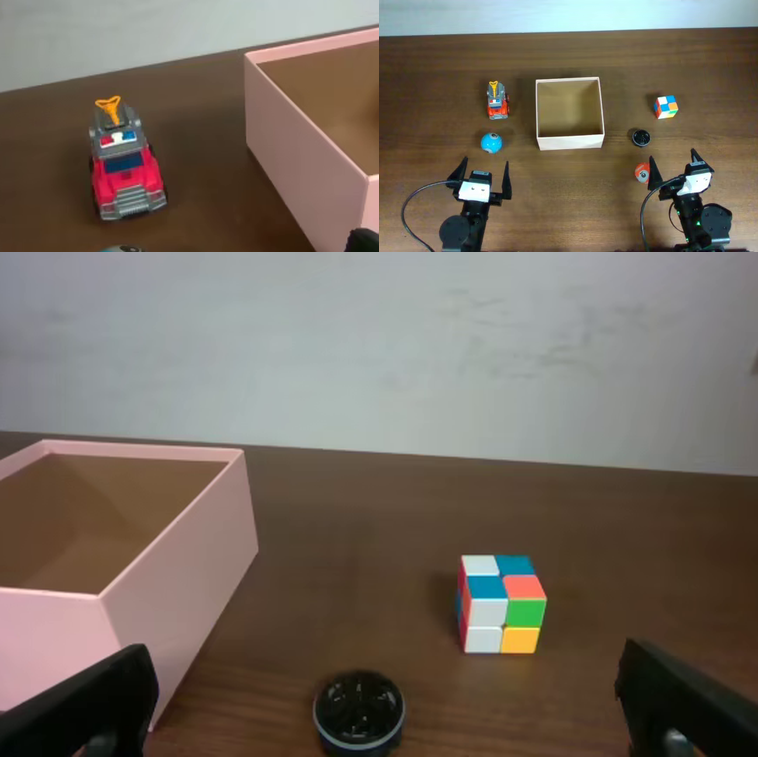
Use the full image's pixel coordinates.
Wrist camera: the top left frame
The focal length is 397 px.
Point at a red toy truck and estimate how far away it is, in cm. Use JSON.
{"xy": [123, 176], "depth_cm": 33.3}
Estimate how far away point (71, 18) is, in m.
0.588
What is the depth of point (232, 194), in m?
0.358
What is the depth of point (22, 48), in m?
0.599
